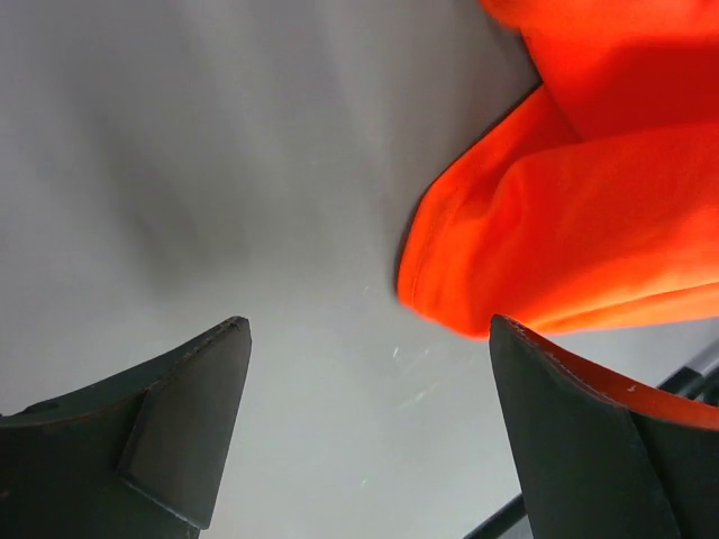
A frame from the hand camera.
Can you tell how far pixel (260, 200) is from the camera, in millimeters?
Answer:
approx. 156 millimeters
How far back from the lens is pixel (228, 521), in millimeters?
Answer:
approx. 218 millimeters
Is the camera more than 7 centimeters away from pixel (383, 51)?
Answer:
yep
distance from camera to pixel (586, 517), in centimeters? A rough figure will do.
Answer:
approx. 8 centimeters
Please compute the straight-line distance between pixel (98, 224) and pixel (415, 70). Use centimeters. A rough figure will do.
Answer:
approx. 12 centimeters
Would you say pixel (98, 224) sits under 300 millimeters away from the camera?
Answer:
yep
